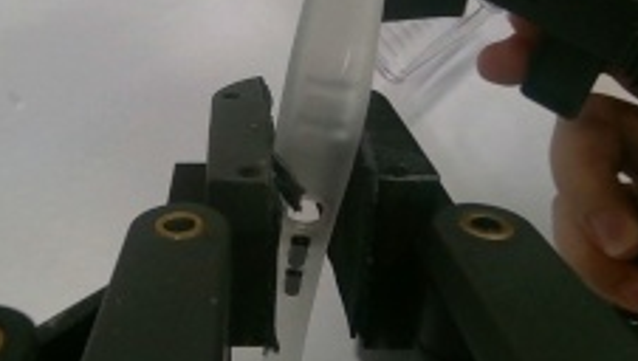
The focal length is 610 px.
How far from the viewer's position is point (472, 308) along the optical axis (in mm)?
67

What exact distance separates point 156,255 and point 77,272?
16.6 centimetres

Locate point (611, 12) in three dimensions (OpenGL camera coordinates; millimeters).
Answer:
(73, 43, -162)

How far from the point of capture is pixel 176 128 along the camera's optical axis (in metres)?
0.258

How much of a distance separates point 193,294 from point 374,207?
28mm

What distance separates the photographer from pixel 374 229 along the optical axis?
82 mm

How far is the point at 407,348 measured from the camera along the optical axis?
9.1 cm

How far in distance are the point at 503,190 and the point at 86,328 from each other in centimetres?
31.1

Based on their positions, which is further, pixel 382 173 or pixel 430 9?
pixel 430 9

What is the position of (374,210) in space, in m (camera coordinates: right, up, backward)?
(0.007, -0.004, -0.081)

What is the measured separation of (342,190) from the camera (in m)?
0.089

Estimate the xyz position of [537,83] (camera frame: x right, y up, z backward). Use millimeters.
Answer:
(63, 29, -187)

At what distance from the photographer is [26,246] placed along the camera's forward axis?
0.210 meters

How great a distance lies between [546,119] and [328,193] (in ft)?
1.098

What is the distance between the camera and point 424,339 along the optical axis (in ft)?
0.279

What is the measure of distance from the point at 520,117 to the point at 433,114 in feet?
0.224

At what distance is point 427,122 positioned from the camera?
339mm

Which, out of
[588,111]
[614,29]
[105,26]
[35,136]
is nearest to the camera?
[614,29]

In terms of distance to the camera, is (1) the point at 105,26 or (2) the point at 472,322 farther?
(1) the point at 105,26

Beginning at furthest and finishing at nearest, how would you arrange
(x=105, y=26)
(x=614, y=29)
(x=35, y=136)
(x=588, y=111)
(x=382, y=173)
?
(x=105, y=26) → (x=35, y=136) → (x=588, y=111) → (x=614, y=29) → (x=382, y=173)

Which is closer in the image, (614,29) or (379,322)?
(379,322)

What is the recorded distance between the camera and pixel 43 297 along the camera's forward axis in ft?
0.683

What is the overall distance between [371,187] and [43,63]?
0.656 ft
